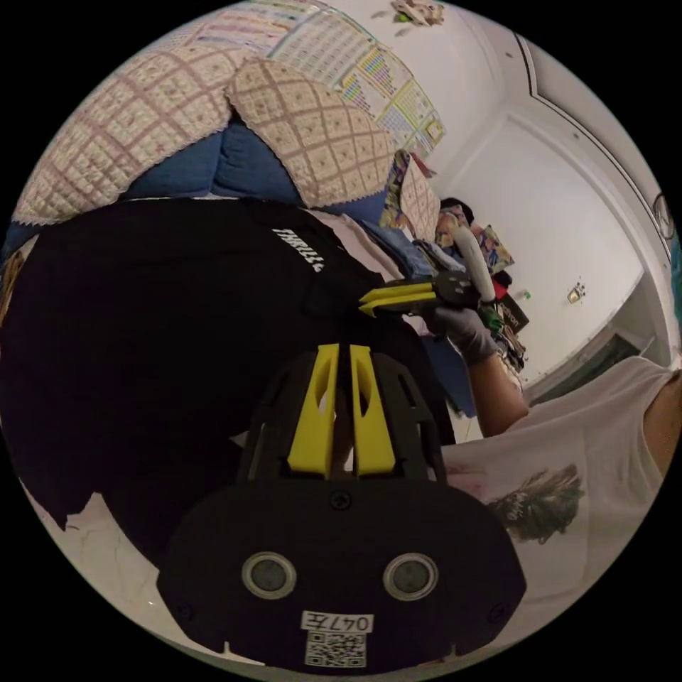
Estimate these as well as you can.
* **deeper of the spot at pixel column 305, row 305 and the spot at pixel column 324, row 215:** the spot at pixel column 324, row 215
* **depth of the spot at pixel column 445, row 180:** 238.1 cm
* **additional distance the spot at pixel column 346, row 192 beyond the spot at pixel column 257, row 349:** 68.6 cm
